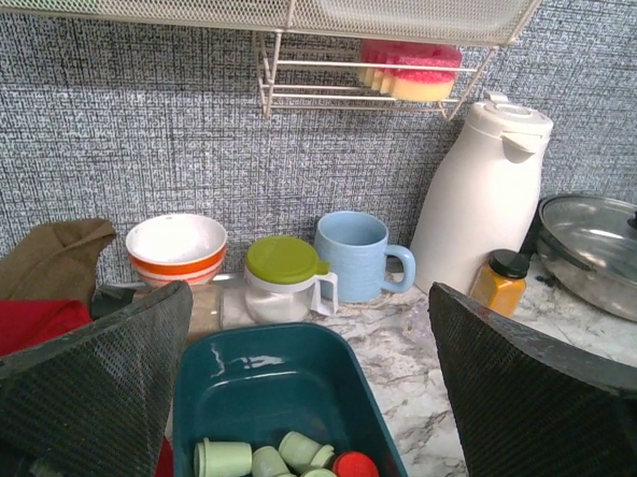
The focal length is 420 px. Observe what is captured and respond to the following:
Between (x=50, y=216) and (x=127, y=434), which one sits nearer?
(x=127, y=434)

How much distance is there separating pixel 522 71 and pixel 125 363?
2.051ft

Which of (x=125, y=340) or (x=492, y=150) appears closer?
(x=125, y=340)

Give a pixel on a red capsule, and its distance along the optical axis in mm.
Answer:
(355,474), 322 mm

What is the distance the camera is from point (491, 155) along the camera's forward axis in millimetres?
467

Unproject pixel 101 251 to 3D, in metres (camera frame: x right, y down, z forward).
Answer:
(-0.276, 0.017, 0.530)

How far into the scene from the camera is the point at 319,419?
400 mm

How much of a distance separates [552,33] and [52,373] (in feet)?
2.160

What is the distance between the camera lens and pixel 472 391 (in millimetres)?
109

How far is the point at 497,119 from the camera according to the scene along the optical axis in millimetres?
458

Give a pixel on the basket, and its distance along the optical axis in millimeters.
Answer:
[260,373], 431 millimeters

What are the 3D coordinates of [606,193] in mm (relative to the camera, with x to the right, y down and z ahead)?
(512, -79, 749)

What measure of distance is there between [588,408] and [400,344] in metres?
0.453

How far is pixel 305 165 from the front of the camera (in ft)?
1.859

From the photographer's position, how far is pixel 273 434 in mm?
383

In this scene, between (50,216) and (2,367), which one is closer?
(2,367)

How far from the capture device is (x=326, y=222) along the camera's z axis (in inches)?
21.70

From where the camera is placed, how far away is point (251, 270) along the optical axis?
464 mm

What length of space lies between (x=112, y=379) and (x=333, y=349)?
1.100ft
